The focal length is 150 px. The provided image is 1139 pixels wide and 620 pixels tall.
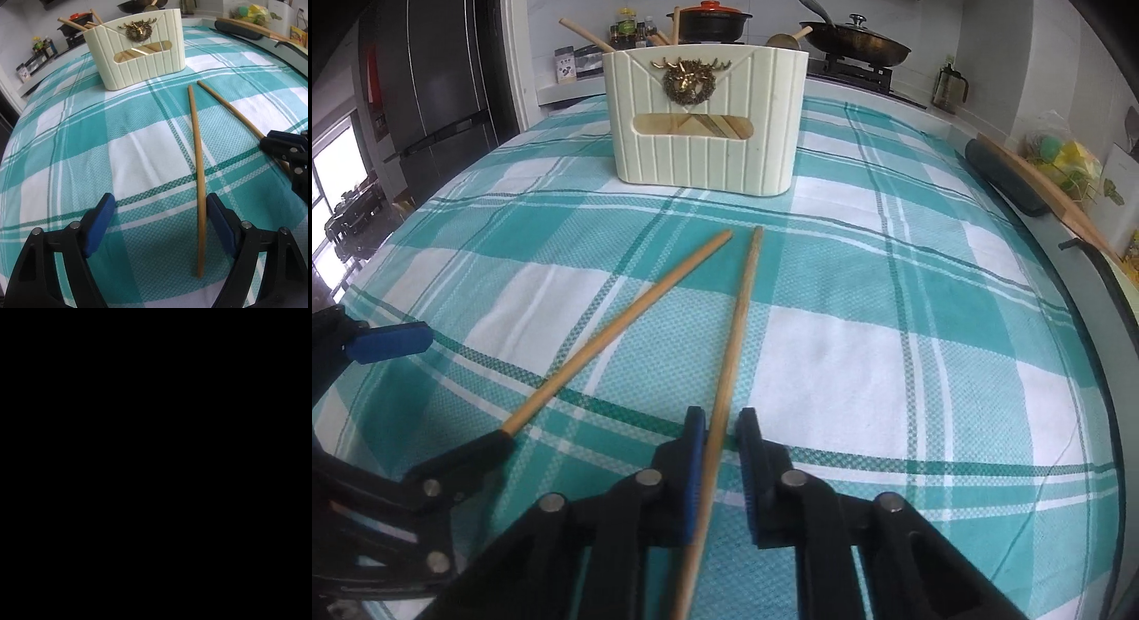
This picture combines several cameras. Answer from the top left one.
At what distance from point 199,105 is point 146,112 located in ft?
0.23

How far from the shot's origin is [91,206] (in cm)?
13.0

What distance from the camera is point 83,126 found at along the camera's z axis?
0.654 ft

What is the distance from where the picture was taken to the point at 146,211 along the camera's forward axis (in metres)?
0.12

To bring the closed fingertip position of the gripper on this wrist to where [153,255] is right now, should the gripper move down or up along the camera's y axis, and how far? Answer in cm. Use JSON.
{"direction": "down", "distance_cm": 4.4}

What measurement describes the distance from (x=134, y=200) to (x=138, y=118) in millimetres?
105

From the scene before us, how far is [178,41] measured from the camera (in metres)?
0.19

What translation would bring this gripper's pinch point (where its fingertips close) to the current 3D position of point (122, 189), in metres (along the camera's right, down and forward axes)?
(-0.034, -0.004, 0.004)

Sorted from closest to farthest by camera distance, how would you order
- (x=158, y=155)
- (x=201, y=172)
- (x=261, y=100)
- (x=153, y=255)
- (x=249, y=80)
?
(x=153, y=255) → (x=201, y=172) → (x=158, y=155) → (x=261, y=100) → (x=249, y=80)

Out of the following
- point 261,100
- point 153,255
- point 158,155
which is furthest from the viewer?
point 261,100

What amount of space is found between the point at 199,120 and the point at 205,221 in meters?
0.11

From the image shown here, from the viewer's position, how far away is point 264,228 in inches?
3.41

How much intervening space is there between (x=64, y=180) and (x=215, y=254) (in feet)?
0.58

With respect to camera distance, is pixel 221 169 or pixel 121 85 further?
pixel 121 85

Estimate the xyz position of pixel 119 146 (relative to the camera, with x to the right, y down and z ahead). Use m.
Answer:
(-0.039, -0.008, 0.163)

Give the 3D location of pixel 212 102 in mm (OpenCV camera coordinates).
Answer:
(78, -70, 177)

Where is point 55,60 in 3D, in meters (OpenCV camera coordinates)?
(-0.480, -0.454, 0.477)

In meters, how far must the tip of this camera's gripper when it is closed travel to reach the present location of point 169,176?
0.02

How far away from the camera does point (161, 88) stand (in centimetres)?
21.4

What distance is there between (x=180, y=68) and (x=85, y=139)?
203mm

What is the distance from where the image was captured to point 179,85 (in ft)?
0.69

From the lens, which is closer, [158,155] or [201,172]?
[201,172]

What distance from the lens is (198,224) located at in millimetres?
104

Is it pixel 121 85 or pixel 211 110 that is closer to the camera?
pixel 211 110

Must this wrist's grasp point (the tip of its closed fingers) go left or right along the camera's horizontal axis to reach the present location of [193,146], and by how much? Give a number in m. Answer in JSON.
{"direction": "right", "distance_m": 0.035}

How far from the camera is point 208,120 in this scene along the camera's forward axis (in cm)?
16.1

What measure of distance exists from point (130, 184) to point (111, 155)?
43 mm
